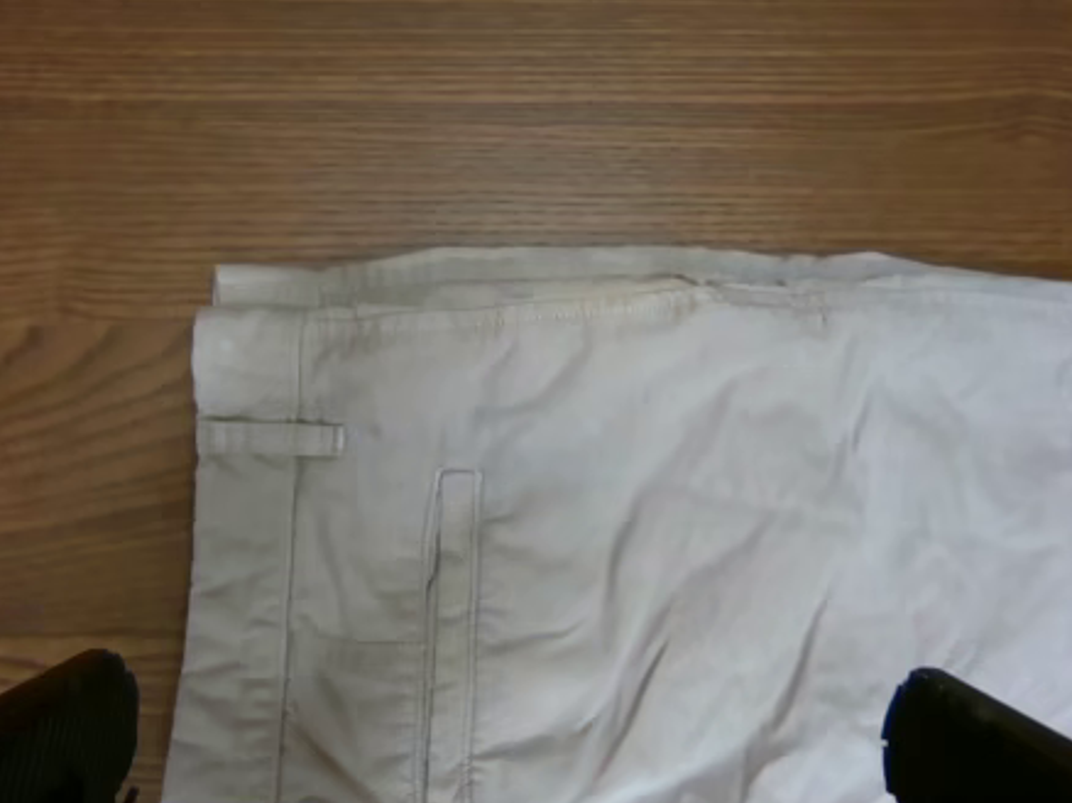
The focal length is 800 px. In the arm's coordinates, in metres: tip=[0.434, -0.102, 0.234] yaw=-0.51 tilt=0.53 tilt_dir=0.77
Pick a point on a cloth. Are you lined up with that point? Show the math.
Cloth: pixel (630, 490)
Going straight down, the gripper lands at: (421, 521)
Error right in the image ~ 0.089 m
Error up in the image ~ 0.012 m
Image right, in the arm's axes = (cos(yaw), sin(yaw)) = (cos(-0.51), sin(-0.51)) = (0.873, -0.488)
Image up, in the arm's axes = (-sin(yaw), cos(yaw)) = (0.488, 0.873)
Move = error right * image right + error up * image up = 0.089 * (0.873, -0.488) + 0.012 * (0.488, 0.873) = (0.084, -0.033) m
Goal = tip + move = (0.434, -0.102) + (0.084, -0.033) = (0.518, -0.135) m
Length of the move = sqrt(0.084**2 + (-0.033)**2) = 0.090 m
Lined up (within 0.02 m)? 0.090 >= 0.02, so no
